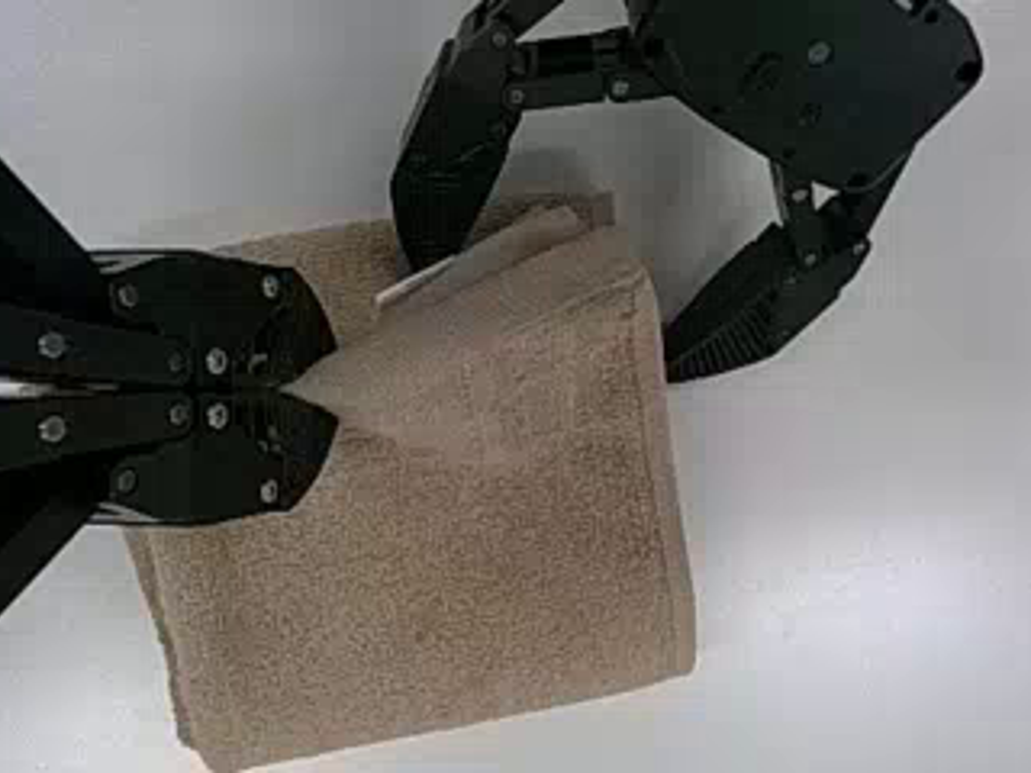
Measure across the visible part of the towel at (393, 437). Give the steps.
Physical size ≈ 18.9 cm
Edge pixels: (359, 222), (439, 728)
Size in pixels = √((439 − 359)² + (728 − 222)²) = 512 px
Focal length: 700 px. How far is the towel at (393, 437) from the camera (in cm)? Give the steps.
Distance = focal length × physical size / size in pixels = 700 × 18.9 / 512 = 25.8 cm
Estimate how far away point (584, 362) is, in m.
0.226
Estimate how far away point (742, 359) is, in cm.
26.3
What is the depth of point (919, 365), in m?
0.313
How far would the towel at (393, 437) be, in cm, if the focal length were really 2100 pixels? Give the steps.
Distance = focal length × physical size / size in pixels = 2100 × 18.9 / 512 = 77.5 cm
